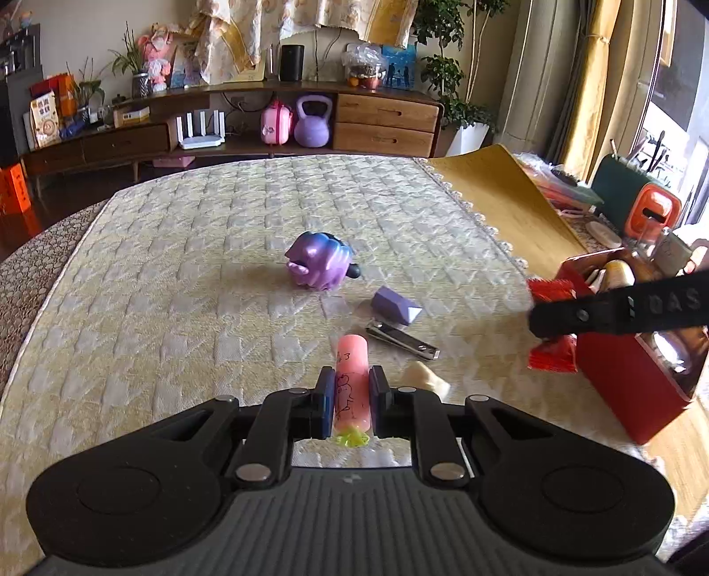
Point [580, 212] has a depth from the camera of 53 centimetres.
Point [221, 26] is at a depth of 115 centimetres.
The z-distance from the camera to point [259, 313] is 26 centimetres.
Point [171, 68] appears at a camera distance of 134 centimetres.
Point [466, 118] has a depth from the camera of 144 centimetres.
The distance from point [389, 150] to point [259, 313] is 152 centimetres.
